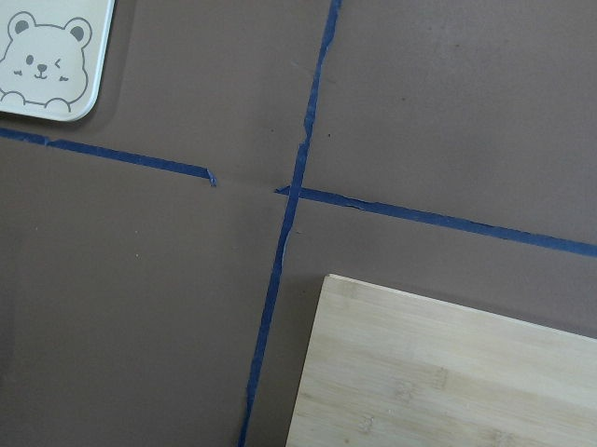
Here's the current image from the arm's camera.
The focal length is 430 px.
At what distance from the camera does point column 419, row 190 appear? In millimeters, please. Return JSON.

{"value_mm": 391}

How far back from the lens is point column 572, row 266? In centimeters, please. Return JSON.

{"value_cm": 36.8}

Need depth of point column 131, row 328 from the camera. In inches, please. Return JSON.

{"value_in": 17.0}

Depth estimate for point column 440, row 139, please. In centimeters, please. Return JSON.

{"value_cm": 38.9}

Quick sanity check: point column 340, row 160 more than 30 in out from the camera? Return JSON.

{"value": false}

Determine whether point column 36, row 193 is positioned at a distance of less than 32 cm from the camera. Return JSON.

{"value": false}

